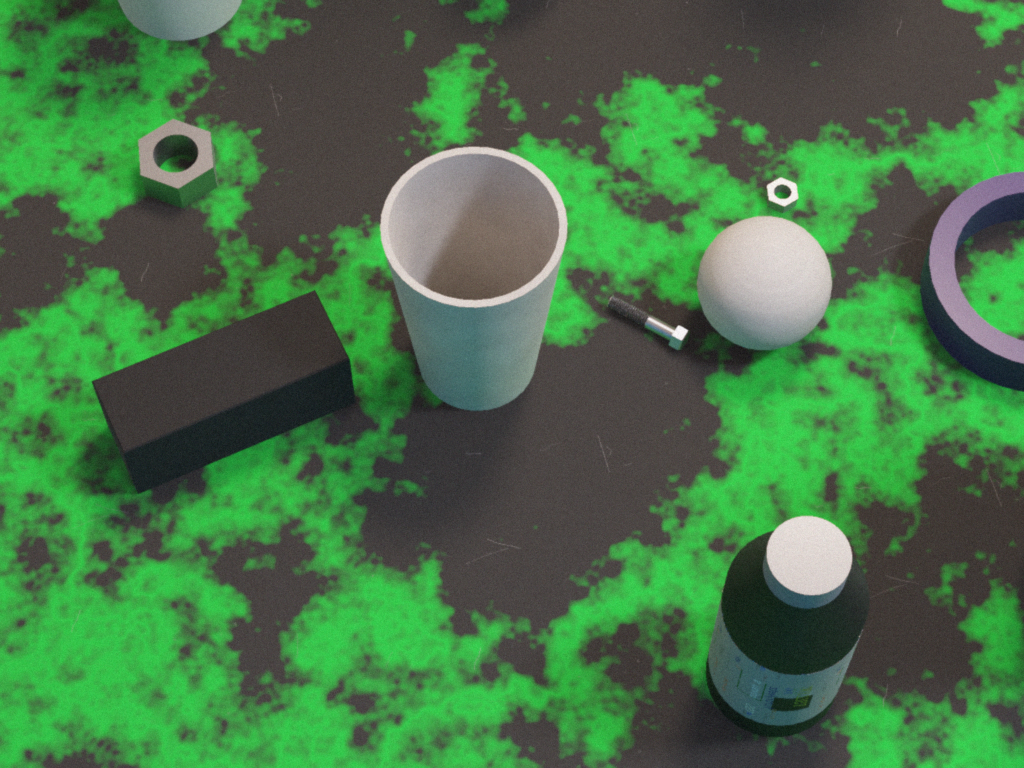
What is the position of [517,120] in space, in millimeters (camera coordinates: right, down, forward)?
(3, -120, 1011)

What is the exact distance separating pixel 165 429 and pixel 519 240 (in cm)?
16.3

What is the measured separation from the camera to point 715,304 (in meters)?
0.93

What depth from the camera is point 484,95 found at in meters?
1.02

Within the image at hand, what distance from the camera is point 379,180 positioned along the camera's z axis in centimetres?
99.6

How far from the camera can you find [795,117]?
1.01m

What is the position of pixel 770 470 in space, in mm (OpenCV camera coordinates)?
(109, 36, 932)

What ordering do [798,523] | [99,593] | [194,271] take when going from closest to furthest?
[798,523] → [99,593] → [194,271]

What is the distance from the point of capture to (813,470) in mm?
932

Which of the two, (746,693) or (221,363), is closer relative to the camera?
(746,693)

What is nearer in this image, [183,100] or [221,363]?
[221,363]

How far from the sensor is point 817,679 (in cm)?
82.2

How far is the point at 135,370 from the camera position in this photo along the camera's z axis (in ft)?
2.97

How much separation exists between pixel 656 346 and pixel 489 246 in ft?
0.29

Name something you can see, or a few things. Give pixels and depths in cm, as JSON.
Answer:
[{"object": "nut", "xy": [783, 188], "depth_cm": 99.1}, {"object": "block", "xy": [226, 391], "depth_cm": 90.2}]

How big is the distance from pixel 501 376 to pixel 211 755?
19.2cm

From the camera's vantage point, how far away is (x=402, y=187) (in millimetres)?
865

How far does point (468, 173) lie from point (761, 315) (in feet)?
0.45
